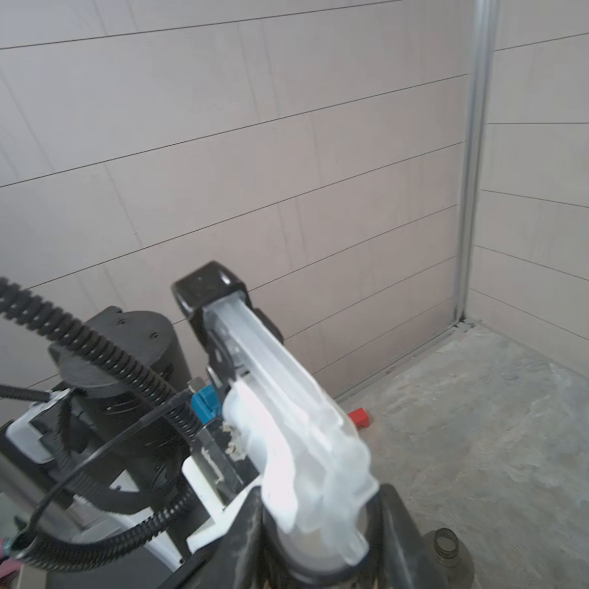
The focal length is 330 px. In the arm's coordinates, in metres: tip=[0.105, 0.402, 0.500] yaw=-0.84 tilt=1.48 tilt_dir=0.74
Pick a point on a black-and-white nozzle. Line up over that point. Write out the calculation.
Black-and-white nozzle: pixel (296, 423)
Where the gripper would land: (321, 501)
Error right in the picture: about 0.000 m
Error up in the picture: about -0.001 m
Picture right, in the arm's axes = (cos(yaw), sin(yaw)) = (cos(-0.84), sin(-0.84)) = (0.667, -0.745)
Picture up, in the arm's axes = (-sin(yaw), cos(yaw)) = (0.745, 0.667)
Move = error right * picture right + error up * picture up = 0.000 * (0.667, -0.745) + (-0.001) * (0.745, 0.667) = (-0.001, -0.001) m
Goal = tip + move = (0.105, 0.402) + (-0.001, -0.001) = (0.104, 0.401) m
Length of the move = sqrt((-0.001)^2 + (-0.001)^2) = 0.001 m
Lined up before the move (within 0.02 m)? 0.001 < 0.02, so yes
